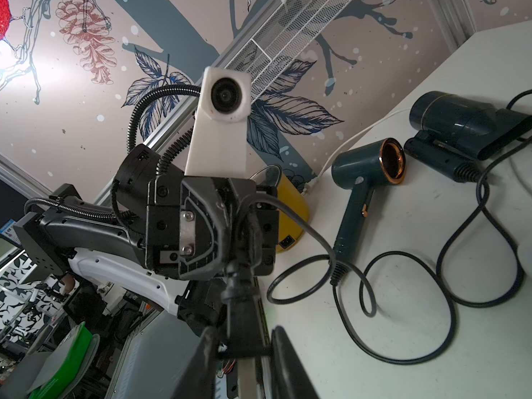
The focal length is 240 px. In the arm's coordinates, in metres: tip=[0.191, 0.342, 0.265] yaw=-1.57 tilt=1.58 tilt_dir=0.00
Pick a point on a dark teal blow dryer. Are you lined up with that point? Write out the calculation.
Dark teal blow dryer: at (366, 174)
Spot straight below the gripper: (244, 338)
Offset right in the picture: about 0.120 m
Offset up in the picture: about 0.347 m
Picture right, in the arm's axes = (cos(yaw), sin(yaw)) = (cos(-1.57), sin(-1.57)) = (0.001, -1.000)
Picture up, in the arm's axes = (-sin(yaw), cos(yaw)) = (1.000, 0.001)
Move = offset right * picture right + offset up * picture up = 0.120 * (0.001, -1.000) + 0.347 * (1.000, 0.001) = (0.347, -0.120) m
Target = tip + move = (0.191, 0.342) + (0.347, -0.120) = (0.538, 0.222) m
Length of the move = sqrt(0.347^2 + (-0.120)^2) = 0.367 m
Lined up (within 0.02 m)? 0.367 >= 0.02, so no
